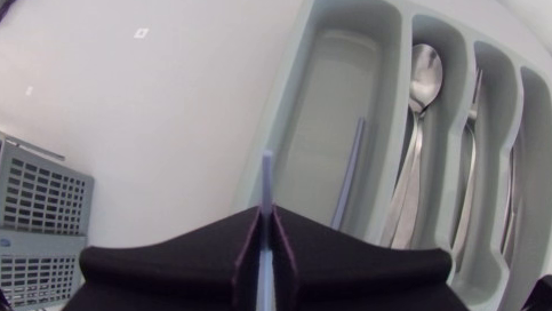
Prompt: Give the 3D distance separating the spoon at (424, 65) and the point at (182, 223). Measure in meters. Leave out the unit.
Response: 0.251

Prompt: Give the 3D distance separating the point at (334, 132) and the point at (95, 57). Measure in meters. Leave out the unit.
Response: 0.306

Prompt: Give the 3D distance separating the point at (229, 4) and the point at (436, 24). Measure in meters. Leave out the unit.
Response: 0.223

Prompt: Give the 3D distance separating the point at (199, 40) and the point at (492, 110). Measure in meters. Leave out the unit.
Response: 0.315

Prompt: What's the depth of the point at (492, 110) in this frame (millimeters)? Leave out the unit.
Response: 191

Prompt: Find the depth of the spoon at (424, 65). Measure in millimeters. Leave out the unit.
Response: 195

